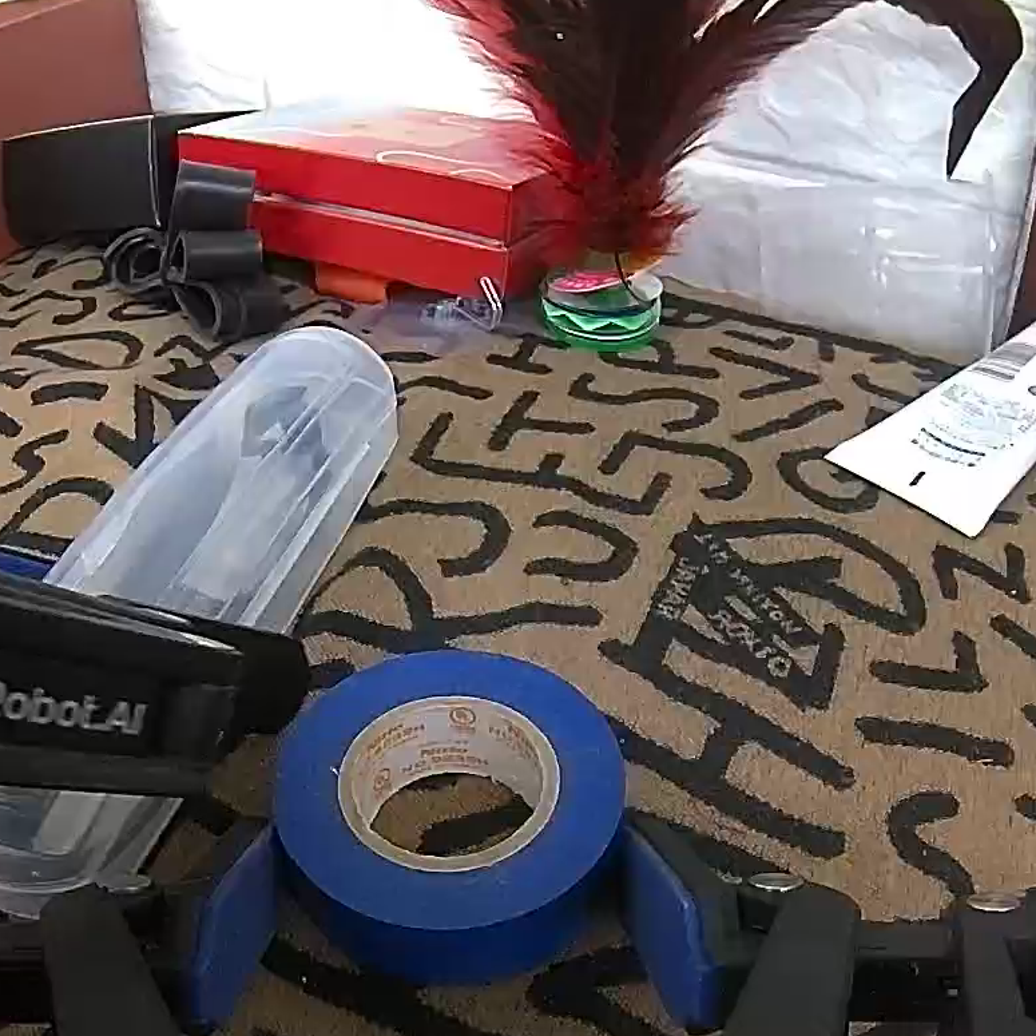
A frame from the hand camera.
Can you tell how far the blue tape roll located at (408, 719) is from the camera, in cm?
15.0cm
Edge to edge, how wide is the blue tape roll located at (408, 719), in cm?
4.8cm
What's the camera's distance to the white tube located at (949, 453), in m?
0.237m
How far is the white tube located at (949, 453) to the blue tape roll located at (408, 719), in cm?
17.1cm
